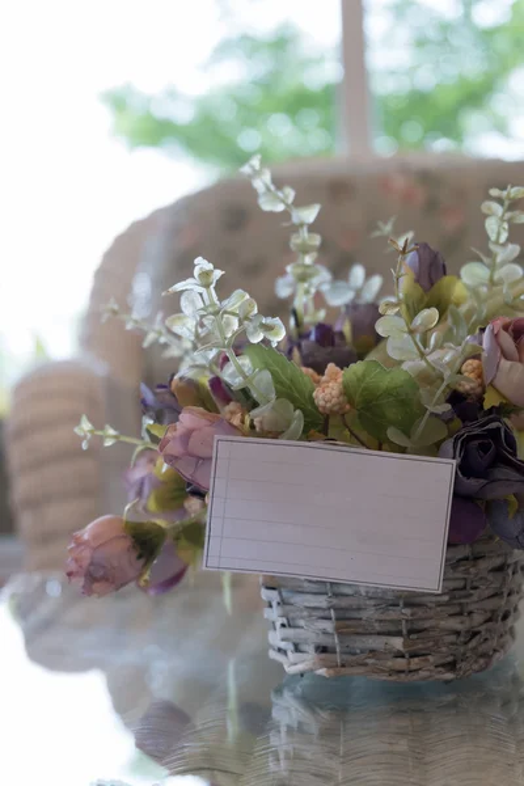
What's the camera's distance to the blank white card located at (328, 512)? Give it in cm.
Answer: 61.3 cm
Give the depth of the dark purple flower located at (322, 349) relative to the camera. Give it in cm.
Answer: 68.6 cm
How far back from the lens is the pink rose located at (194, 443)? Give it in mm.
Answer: 619 mm
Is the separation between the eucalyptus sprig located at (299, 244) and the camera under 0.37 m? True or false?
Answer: False
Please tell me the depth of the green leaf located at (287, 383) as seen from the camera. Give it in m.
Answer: 0.617 m
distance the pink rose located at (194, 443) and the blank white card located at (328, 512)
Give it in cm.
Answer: 6.4 cm
